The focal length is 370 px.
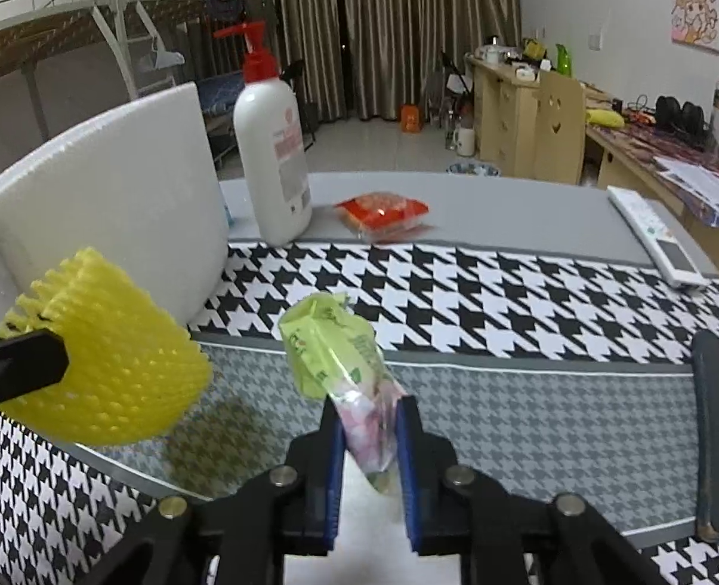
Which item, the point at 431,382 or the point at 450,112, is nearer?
the point at 431,382

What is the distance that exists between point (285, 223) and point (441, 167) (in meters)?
2.28

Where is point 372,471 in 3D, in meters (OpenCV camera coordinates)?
(0.004, 0.057, 0.107)

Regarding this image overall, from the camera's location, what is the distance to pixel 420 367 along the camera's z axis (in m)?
0.21

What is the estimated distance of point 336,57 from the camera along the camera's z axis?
10.215 ft

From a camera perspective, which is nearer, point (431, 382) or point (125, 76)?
point (431, 382)

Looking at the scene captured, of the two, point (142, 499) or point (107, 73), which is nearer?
point (142, 499)

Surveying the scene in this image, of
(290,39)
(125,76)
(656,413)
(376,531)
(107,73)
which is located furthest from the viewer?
(290,39)

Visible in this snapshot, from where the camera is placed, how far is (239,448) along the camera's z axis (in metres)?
0.18

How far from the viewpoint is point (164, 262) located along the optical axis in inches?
8.54

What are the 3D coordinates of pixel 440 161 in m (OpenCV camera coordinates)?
(0.563, -0.930, 2.439)

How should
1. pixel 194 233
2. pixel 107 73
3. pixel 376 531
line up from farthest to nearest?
1. pixel 107 73
2. pixel 194 233
3. pixel 376 531

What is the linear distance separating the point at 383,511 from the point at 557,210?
0.34 meters

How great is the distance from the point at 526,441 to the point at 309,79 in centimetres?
387.7

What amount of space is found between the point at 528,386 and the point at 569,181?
89.3 centimetres

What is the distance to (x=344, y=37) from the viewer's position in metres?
3.07

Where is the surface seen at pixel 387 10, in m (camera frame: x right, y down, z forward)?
(0.239, -2.668, 2.694)

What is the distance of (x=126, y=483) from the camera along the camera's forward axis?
159 mm

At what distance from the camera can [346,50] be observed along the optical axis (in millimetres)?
3160

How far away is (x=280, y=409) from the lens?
19.7cm

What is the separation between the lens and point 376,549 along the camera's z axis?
13.4cm

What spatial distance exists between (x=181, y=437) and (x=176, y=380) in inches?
2.90

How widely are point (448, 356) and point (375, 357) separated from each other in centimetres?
10.3
